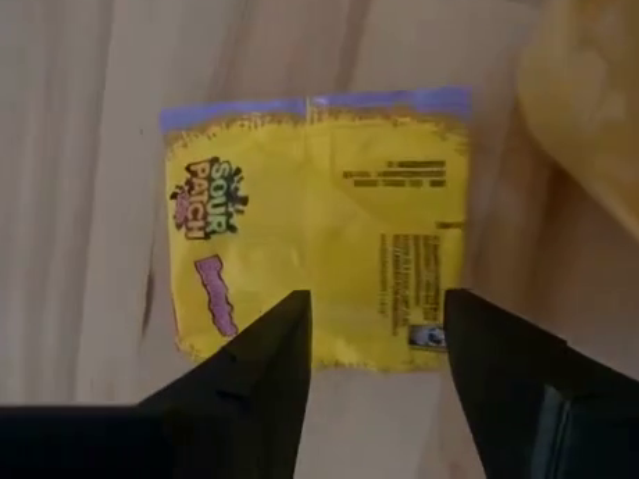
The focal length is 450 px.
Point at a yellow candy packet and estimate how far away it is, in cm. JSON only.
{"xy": [317, 243], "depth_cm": 11.5}
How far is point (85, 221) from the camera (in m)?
0.137
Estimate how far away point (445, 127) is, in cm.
10.9
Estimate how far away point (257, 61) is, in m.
0.122
